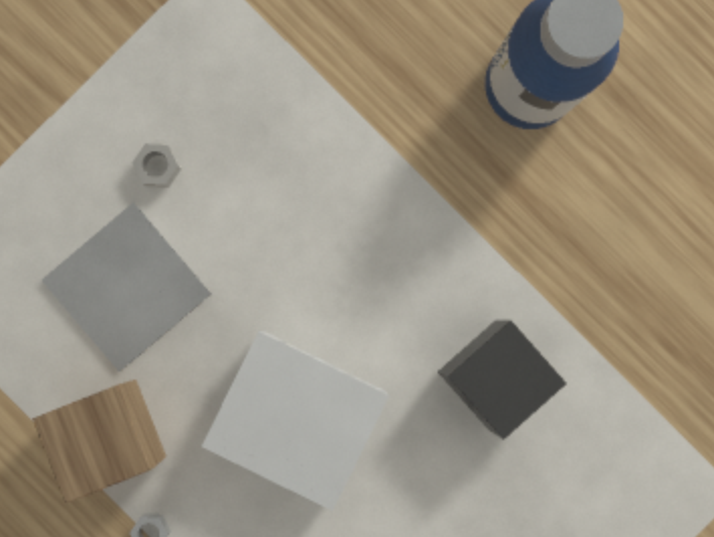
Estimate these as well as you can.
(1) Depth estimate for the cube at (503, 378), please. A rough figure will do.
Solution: 41 cm.
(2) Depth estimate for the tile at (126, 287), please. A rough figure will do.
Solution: 44 cm.
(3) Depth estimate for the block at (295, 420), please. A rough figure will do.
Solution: 41 cm.
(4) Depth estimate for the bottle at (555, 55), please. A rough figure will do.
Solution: 37 cm.
